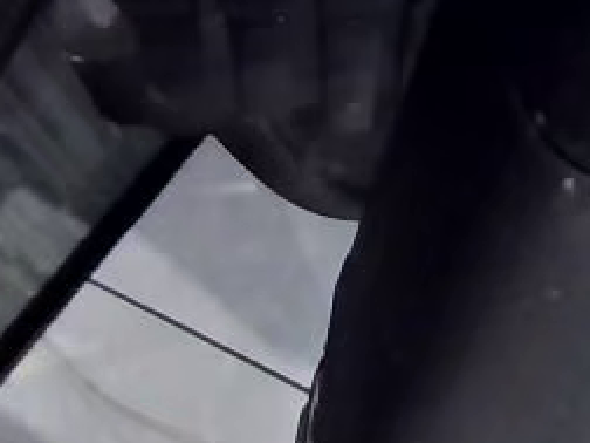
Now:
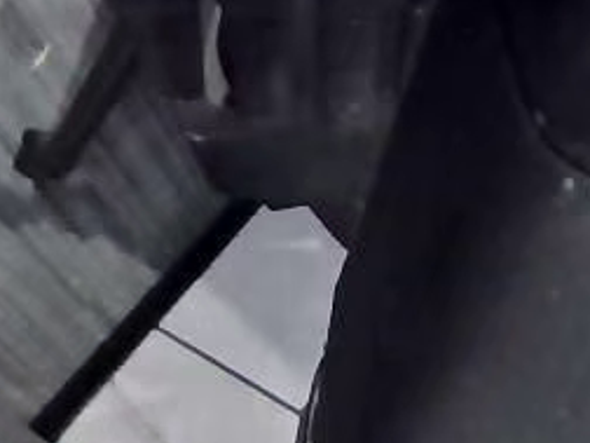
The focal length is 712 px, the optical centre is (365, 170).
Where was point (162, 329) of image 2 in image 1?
[95, 281]
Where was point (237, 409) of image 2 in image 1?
[176, 356]
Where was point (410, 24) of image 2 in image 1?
on the gripper
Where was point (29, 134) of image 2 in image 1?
out of view
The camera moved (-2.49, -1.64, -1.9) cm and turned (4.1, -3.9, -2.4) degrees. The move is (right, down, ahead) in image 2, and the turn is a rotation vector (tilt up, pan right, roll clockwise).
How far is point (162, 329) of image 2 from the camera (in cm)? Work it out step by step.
Match in image 1: (95, 281)
Lens distortion: small
Corrected for the turn = (95, 281) rotated by (-4.1, 3.9, 2.4) degrees = (141, 320)
Parallax in x = 141 - 162 = -21 px
Pixels from centre = 141 - 365 = -224 px
Depth = (focal length * move right - pixels from centre * move ahead) / parallax = (712 * (-2.49) - (-224) * (-1.9)) / (-21) = (-1772.88 - 425.6) / (-21) = -2198.48 / (-21) = 104.7 cm
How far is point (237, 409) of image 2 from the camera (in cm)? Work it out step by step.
Match in image 1: (176, 356)
Lens distortion: small
Corrected for the turn = (176, 356) rotated by (-4.1, 3.9, 2.4) degrees = (215, 401)
Parallax in x = 215 - 237 = -22 px
Pixels from centre = 215 - 365 = -150 px
Depth = (focal length * move right - pixels from centre * move ahead) / parallax = (712 * (-2.49) - (-150) * (-1.9)) / (-22) = (-1772.88 - 285) / (-22) = -2057.88 / (-22) = 93.5 cm
